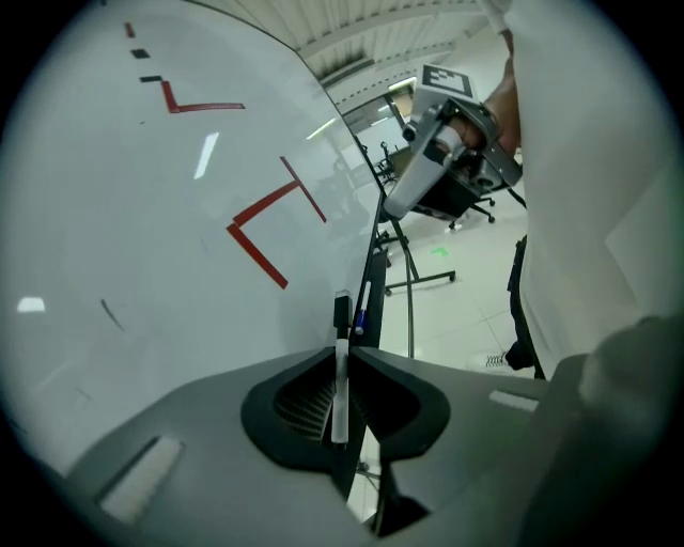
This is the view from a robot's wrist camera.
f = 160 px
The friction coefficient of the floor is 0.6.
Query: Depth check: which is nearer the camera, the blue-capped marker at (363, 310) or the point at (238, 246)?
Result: The point at (238, 246).
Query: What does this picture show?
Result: A fisheye view from a gripper beside a whiteboard with red tape marks, with a second hand-held device and a bright room in the background.
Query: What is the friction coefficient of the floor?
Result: The floor's friction coefficient is 0.6.
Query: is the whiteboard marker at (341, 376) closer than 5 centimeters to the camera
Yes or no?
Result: No.
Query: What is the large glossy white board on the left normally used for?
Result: Writing and drawing on
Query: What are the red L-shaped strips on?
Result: The white board
